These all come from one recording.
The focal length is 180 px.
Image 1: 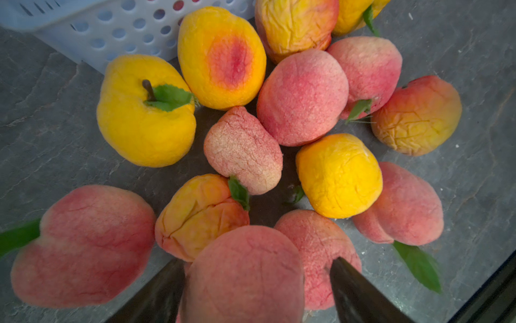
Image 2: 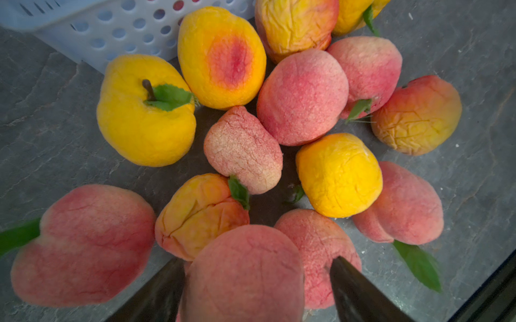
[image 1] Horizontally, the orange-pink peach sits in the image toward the right.
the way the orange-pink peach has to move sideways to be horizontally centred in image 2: left.
